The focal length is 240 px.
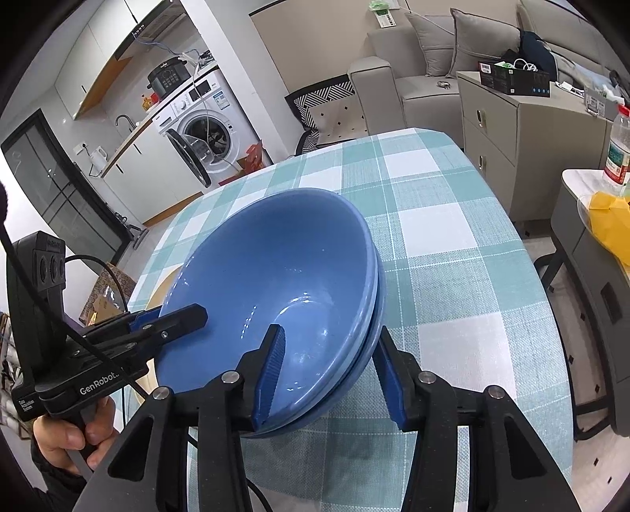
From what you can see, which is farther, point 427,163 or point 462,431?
point 427,163

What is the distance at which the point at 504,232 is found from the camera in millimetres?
205

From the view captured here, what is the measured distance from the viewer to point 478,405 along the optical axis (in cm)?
6.3

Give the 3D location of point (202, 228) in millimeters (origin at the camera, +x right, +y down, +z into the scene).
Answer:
(-255, -90, 446)

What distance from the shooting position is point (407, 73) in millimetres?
1089

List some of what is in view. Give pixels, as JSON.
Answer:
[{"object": "plate", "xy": [165, 292]}, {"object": "grey cabinet", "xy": [524, 134]}]

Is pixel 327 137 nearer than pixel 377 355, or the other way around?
pixel 377 355

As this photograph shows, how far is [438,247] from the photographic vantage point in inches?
8.94

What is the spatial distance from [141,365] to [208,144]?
5.127 ft

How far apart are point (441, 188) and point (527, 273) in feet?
0.515

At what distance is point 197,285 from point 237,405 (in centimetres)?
14.7

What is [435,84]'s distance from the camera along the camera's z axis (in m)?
0.846

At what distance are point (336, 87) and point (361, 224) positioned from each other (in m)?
1.813

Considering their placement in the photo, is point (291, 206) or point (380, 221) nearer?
point (291, 206)

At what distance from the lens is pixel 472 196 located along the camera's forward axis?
249 mm

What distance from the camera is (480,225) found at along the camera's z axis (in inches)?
8.74

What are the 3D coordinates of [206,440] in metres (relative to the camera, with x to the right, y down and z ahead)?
(-0.032, 0.045, 0.047)

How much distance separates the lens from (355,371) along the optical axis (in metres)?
0.092
